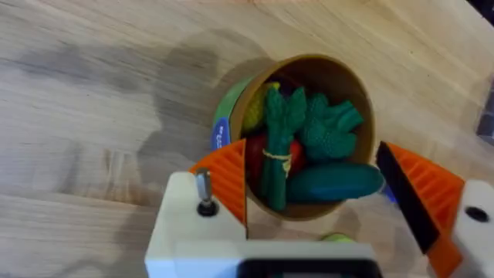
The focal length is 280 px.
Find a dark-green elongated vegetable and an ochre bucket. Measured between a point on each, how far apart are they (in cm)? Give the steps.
Dark-green elongated vegetable: pixel (336, 183), depth ≈ 23.3 cm
Ochre bucket: pixel (309, 70), depth ≈ 25.4 cm
Offset in the image plane ≈ 10.0 cm
Depth offset = 25.4 − 23.3 = 2.1 cm
Distance = √(offset in the image plane² + depth offset²) = √(10.0² + 2.1²) = 10.2 cm
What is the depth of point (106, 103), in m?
0.247
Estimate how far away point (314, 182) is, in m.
0.243
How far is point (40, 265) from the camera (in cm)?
24.1
